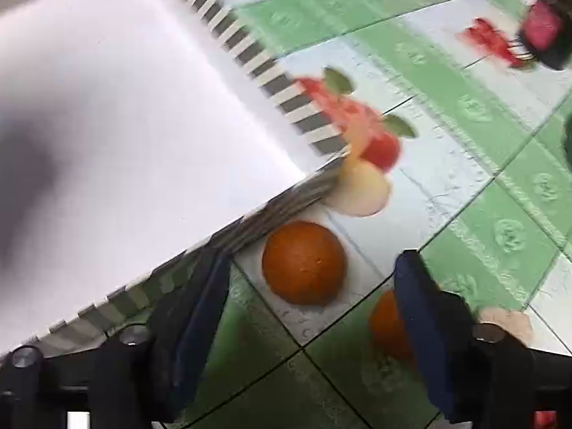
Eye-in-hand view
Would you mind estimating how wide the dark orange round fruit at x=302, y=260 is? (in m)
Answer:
0.031
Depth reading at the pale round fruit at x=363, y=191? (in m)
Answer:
0.186
